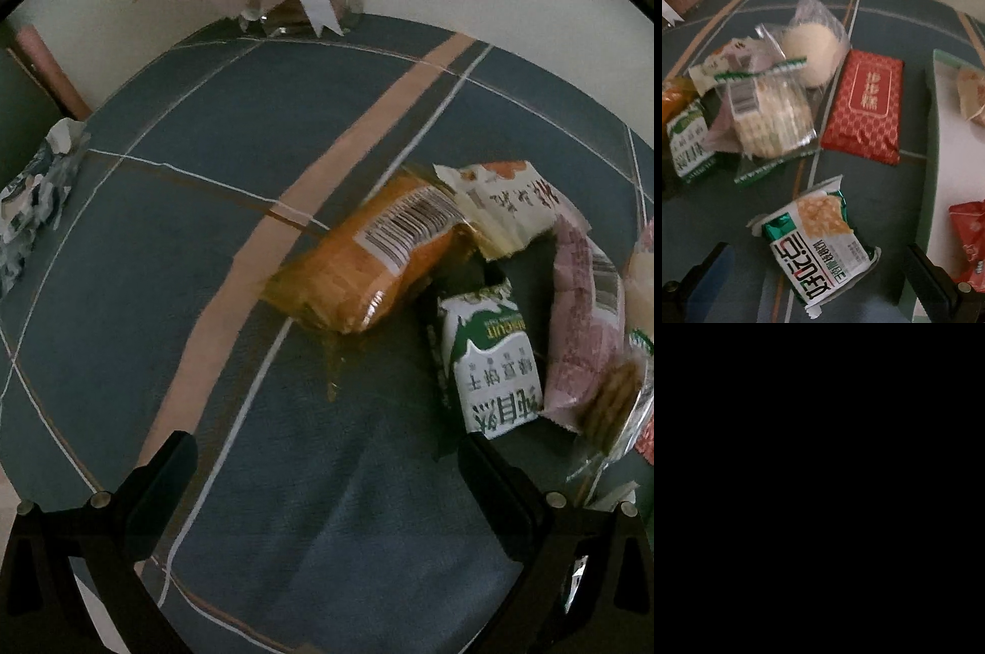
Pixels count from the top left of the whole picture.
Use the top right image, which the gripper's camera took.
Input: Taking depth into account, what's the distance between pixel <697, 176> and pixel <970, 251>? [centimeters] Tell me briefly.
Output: Going straight from pixel <697, 176> to pixel <970, 251> covers 25.3 centimeters.
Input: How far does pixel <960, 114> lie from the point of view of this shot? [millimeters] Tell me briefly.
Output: The distance from the camera to pixel <960, 114> is 174 millimeters.
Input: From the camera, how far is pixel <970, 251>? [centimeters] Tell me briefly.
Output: Along the camera's viewing axis, pixel <970, 251> is 11.4 centimeters out.
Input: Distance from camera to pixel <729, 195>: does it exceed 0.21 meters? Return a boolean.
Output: false
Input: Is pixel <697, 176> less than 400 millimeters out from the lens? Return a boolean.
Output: true
